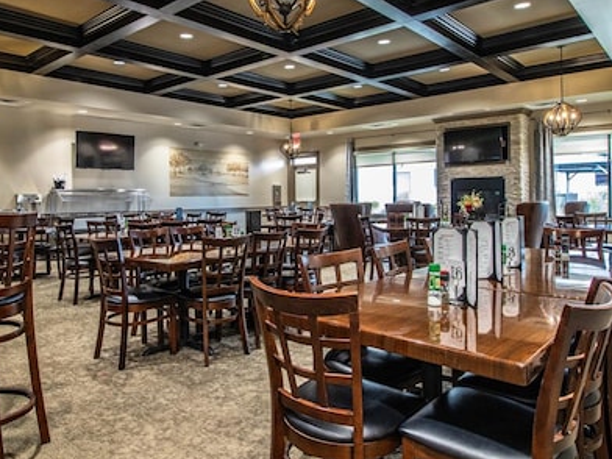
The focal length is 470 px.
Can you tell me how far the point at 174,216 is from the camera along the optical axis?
815cm

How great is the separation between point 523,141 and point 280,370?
9592 mm

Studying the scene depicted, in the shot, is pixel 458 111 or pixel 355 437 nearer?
pixel 355 437

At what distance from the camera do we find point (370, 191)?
13.0 meters

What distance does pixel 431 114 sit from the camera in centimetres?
1011

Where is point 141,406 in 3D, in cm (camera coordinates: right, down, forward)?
(-100, 106, 281)

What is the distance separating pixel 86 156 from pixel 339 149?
263 inches

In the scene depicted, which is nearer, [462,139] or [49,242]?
[49,242]

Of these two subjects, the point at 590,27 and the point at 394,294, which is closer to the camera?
the point at 394,294

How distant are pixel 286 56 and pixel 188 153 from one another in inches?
201

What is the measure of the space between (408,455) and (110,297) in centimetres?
286

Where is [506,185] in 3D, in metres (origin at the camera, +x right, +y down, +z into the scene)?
(4.02, -0.93, 9.96)

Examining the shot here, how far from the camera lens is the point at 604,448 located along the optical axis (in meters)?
2.09

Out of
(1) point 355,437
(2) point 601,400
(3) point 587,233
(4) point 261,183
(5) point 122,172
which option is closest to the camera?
(1) point 355,437

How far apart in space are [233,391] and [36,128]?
7627mm

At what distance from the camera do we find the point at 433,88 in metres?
9.98

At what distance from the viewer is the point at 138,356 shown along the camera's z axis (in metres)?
3.67

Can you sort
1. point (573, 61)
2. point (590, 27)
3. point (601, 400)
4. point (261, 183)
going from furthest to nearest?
point (261, 183), point (573, 61), point (590, 27), point (601, 400)

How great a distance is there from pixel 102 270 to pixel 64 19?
3.81m

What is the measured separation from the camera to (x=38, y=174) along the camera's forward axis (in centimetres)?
845

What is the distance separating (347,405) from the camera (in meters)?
1.66

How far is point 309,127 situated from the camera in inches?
469

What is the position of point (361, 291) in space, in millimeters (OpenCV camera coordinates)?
(250, 284, 2270)
